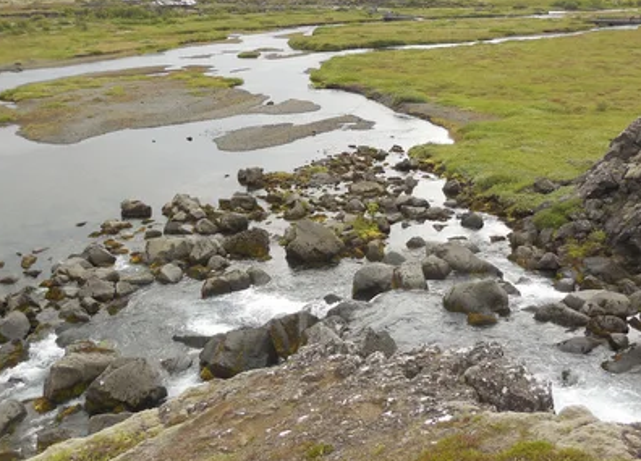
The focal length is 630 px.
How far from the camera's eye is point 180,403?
25291 millimetres

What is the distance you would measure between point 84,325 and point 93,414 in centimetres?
895

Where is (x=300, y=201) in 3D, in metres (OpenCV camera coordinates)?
(-1.72, -2.46, 52.51)

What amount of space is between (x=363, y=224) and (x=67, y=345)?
2355 centimetres

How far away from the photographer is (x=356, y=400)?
73.4ft

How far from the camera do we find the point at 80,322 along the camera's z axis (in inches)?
1399

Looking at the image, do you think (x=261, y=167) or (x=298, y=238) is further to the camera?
(x=261, y=167)

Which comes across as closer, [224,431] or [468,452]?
[468,452]

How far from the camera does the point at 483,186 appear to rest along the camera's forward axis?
178 feet

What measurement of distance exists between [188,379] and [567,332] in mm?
18984

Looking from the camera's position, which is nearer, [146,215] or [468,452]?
[468,452]

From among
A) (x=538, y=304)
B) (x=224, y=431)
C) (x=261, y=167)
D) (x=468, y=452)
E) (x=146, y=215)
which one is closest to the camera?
(x=468, y=452)

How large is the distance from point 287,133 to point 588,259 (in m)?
44.9

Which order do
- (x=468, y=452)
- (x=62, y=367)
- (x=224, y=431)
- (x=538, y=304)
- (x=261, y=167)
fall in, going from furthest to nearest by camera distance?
1. (x=261, y=167)
2. (x=538, y=304)
3. (x=62, y=367)
4. (x=224, y=431)
5. (x=468, y=452)

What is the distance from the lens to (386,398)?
2225 centimetres

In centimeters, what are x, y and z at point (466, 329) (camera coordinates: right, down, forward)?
(756, 510, 3296)

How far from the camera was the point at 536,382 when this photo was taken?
74.0 ft

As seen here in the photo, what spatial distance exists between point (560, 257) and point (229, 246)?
2218 cm

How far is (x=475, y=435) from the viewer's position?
18221 millimetres

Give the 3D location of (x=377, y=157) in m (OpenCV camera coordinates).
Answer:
(6.00, -7.67, 65.76)

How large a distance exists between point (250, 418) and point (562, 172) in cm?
4102

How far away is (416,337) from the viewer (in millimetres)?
32216

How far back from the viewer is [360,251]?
43546 mm
